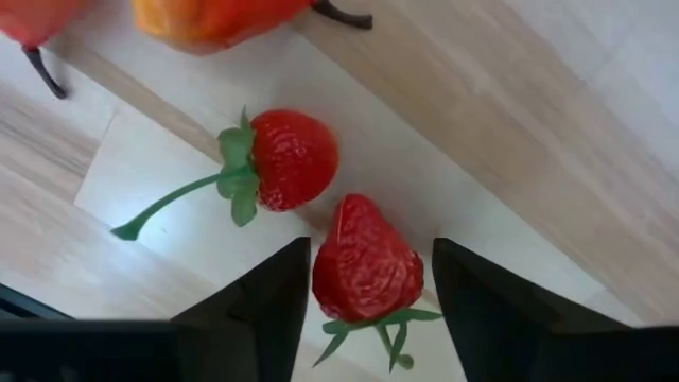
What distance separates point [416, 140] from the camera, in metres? 0.095 metres
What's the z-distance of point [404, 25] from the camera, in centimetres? 8.2 centimetres
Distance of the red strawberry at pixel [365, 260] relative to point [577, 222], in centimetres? 6.8 centimetres
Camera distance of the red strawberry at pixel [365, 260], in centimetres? 8.9 centimetres
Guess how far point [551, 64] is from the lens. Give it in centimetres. 8.4 centimetres
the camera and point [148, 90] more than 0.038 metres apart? Yes
